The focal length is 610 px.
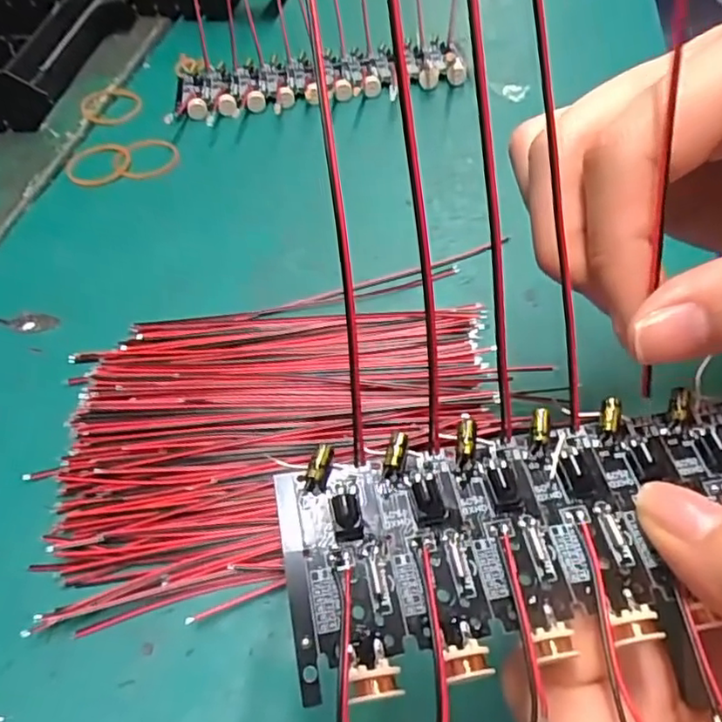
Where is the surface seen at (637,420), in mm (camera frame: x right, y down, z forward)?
(61, 13, 134)

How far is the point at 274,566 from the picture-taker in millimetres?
177

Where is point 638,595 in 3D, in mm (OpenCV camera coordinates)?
(51, 43, 112)

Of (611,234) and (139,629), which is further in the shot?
(139,629)

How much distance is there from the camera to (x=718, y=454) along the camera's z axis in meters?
0.130

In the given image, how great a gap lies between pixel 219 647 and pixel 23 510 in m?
0.080

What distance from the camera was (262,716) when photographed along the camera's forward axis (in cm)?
15.6

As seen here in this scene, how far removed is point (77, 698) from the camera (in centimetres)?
16.1

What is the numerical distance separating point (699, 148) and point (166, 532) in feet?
0.557

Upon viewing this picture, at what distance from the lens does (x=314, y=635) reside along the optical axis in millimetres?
107

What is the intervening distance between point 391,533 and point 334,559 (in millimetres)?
12

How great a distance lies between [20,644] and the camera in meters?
0.169

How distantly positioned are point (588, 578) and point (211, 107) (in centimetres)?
30.3

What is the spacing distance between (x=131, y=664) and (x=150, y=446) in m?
0.063

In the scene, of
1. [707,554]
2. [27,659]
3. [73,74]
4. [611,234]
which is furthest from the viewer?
[73,74]

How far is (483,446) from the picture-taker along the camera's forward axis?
5.08 inches

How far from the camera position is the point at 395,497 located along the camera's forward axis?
0.400 ft

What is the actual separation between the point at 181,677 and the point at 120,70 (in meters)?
0.337

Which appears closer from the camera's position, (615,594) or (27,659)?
(615,594)

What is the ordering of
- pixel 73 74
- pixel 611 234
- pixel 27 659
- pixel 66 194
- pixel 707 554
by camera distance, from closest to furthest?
pixel 707 554 → pixel 611 234 → pixel 27 659 → pixel 66 194 → pixel 73 74

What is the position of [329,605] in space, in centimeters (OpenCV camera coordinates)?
(-0.6, 4.4, 10.9)

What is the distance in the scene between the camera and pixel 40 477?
0.651ft

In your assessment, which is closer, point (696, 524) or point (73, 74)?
point (696, 524)
